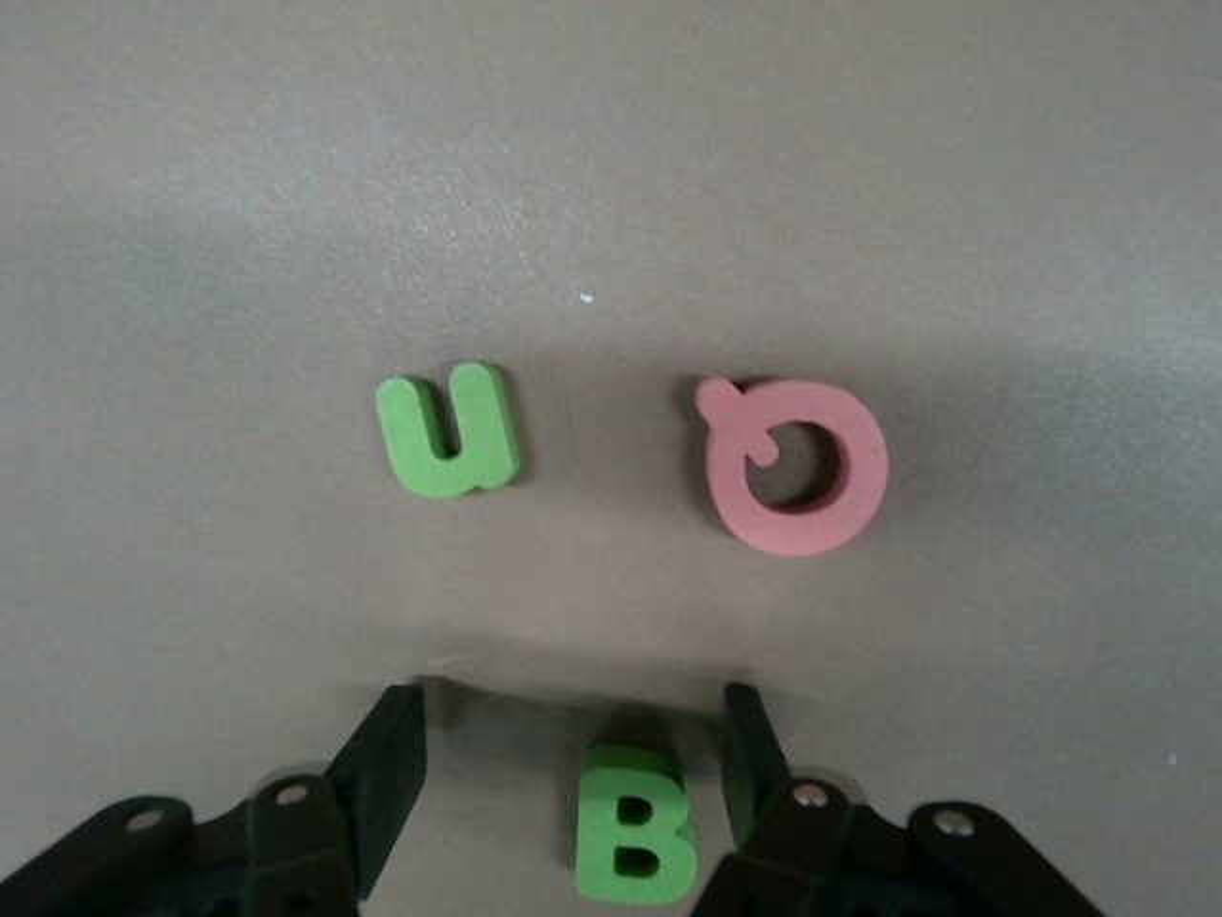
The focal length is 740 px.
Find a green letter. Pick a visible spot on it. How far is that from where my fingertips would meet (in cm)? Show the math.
Where the fingertips would meet: pixel (570, 746), depth ≈ 16.4 cm
Green letter: pixel (634, 831), depth ≈ 14.9 cm
Forward = object depth - fingertip depth = 14.9 - 16.4 = -1.5 cm
Right of the fingertips ≈ 1.4 cm
Down from the fingertips ≈ 1.2 cm
Straight-line distance = √(forward² + right² + down²) = √((-1.5)² + 1.4² + 1.2²) = 2.4 cm
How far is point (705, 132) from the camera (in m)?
0.132
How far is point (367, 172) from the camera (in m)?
0.138
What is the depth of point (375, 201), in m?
0.139
